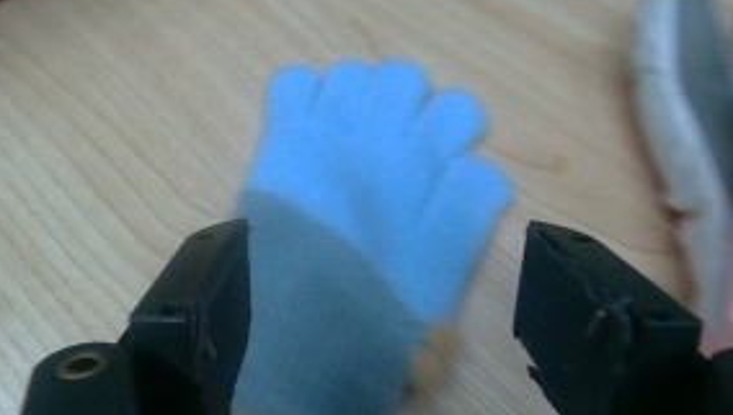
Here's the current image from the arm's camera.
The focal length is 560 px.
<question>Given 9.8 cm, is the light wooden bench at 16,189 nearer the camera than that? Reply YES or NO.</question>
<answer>NO.</answer>
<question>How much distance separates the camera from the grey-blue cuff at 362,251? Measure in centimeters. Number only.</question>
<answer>15.4</answer>
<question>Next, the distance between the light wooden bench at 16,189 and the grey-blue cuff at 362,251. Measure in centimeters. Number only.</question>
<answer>11.6</answer>
